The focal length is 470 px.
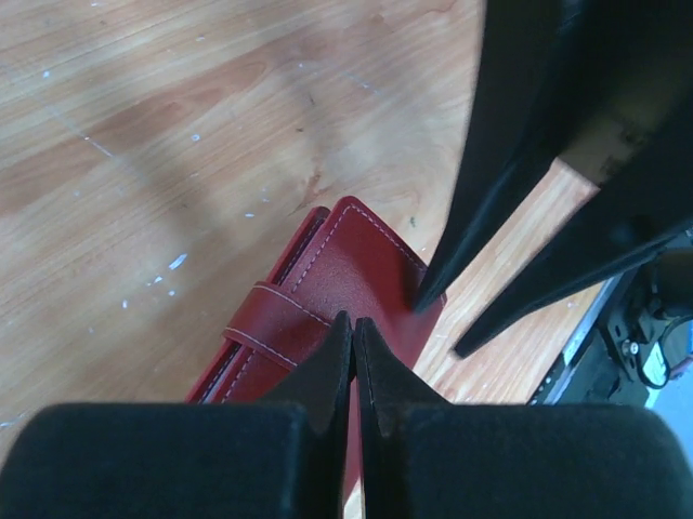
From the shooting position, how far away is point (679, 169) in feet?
0.292

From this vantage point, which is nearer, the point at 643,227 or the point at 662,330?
the point at 643,227

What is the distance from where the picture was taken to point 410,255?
17.0 centimetres

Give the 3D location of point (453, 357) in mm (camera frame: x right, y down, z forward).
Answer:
(64, 59, 280)

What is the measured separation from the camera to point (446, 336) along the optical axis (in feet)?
0.913

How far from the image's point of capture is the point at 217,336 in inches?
7.99

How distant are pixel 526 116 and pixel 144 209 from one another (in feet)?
0.488

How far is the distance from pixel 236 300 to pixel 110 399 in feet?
0.203

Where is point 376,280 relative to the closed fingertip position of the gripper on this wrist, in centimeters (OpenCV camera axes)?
(0.7, -1.3, 1.3)

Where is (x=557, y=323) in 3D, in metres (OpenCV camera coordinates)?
(0.157, 0.048, 0.342)

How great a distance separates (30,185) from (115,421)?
171 millimetres

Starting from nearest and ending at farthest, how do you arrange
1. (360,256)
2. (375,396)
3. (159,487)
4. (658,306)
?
(159,487), (375,396), (360,256), (658,306)

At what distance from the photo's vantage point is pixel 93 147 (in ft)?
0.596

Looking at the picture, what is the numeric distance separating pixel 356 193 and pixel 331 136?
1.25 inches

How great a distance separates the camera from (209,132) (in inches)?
8.17

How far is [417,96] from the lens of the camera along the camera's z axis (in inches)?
10.96

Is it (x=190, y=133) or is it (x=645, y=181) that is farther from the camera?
(x=190, y=133)

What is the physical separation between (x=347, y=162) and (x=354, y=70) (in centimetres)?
5.2

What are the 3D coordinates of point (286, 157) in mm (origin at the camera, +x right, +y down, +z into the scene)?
(-29, -49, 227)

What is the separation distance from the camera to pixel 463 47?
1.001 ft

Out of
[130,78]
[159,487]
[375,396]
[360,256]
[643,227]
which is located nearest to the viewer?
[159,487]

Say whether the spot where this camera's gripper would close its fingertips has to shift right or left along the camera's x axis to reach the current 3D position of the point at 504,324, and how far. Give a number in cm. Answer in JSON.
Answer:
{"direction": "right", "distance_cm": 4.5}

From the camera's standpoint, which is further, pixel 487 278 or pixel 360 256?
pixel 487 278

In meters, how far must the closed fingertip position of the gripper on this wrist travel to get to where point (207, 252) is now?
0.087

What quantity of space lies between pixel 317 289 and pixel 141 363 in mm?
85

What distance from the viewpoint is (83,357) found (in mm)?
175

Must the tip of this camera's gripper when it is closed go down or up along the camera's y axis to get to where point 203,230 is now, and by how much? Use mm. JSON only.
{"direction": "up", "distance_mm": 32}
